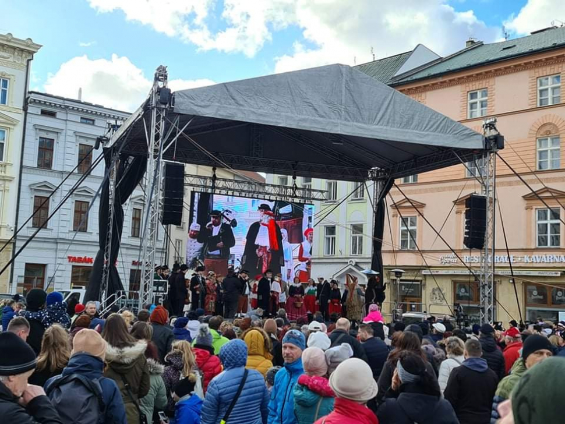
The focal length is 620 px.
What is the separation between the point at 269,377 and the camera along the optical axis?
557 cm

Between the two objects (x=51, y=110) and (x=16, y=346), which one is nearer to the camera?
(x=16, y=346)

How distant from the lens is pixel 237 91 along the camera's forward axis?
14.2 m

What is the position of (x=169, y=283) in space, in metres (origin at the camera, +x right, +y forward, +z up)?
(-2.86, 15.63, -1.81)

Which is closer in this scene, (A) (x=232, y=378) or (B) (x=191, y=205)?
(A) (x=232, y=378)

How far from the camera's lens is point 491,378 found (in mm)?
5355

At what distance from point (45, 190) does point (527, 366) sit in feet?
103

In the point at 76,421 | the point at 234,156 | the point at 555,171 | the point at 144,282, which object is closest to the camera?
the point at 76,421

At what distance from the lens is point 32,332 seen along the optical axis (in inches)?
237

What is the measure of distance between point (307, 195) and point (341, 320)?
1474 centimetres

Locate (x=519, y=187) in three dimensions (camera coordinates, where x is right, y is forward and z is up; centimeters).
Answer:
(1142, 2967, 117)

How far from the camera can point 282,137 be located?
61.2 feet

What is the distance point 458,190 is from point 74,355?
30154 millimetres

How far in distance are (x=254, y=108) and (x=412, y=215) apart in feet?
70.0

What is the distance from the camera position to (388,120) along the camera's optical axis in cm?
1514

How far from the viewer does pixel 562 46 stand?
2812 cm

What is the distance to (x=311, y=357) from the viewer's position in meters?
4.29

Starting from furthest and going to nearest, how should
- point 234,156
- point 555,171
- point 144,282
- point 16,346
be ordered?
point 555,171 > point 234,156 > point 144,282 > point 16,346

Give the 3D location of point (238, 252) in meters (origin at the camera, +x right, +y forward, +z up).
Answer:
(-1.35, 18.94, -1.25)

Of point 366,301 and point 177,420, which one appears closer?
point 177,420

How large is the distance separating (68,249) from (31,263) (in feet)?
7.61

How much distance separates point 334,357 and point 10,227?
98.5ft

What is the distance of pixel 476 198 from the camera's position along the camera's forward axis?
15.3m
